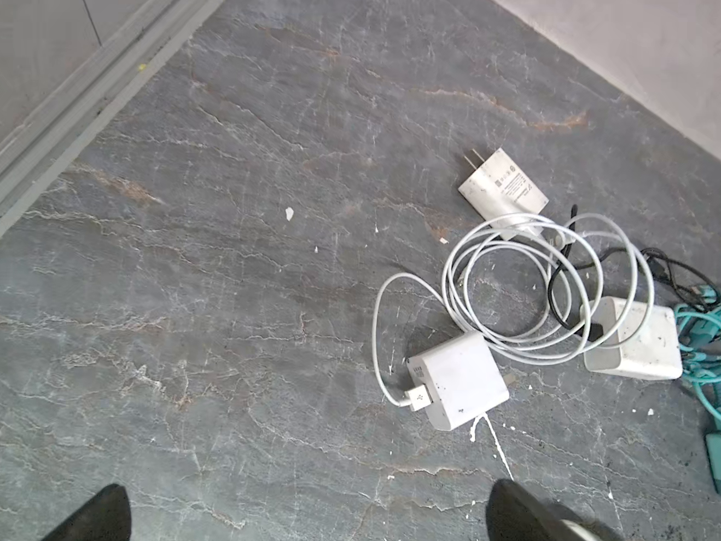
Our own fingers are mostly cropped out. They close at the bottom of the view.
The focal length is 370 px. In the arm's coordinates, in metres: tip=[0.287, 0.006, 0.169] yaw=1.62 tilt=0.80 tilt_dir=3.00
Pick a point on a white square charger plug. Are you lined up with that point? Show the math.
White square charger plug: pixel (456, 379)
Going straight down, the gripper lands at: (261, 460)
Gap right in the picture ≈ 0.127 m
Gap up in the picture ≈ 0.047 m
Picture right, in the arm's axes = (cos(yaw), sin(yaw)) = (cos(1.62), sin(1.62)) = (-0.049, 0.999)
Picture up, in the arm's axes = (-sin(yaw), cos(yaw)) = (-0.999, -0.049)
Move = gap right * picture right + gap up * picture up = 0.127 * (-0.049, 0.999) + 0.047 * (-0.999, -0.049) = (-0.053, 0.125) m
Target = tip + move = (0.287, 0.006) + (-0.053, 0.125) = (0.234, 0.131) m
Distance to move = sqrt((-0.053)^2 + 0.125^2) = 0.136 m
Lined up (within 0.02 m)? 0.136 >= 0.02, so no
